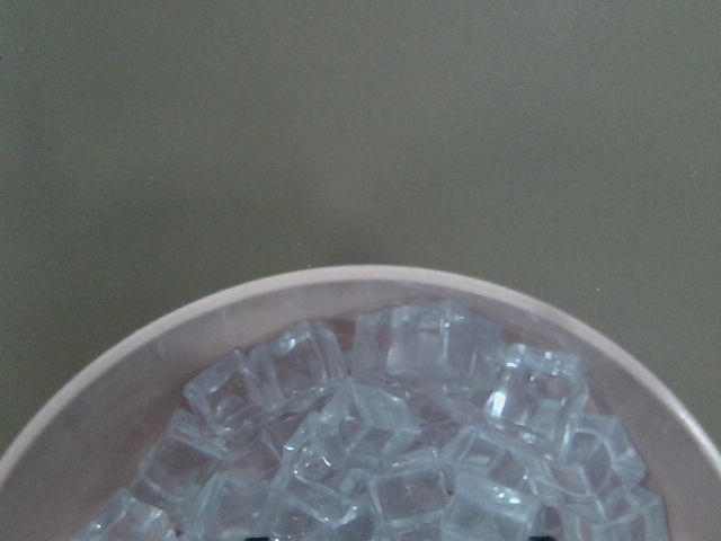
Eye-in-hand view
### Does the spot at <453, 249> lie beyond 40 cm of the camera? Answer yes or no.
no

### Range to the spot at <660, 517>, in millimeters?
The spot at <660, 517> sits about 149 mm away.

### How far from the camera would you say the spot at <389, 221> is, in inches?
Maybe 8.6 in.

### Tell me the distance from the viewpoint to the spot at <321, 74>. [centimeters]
Somewhere near 21.8 cm.

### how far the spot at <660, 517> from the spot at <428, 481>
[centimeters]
roughly 6.6 cm

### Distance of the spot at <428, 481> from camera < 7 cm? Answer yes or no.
no

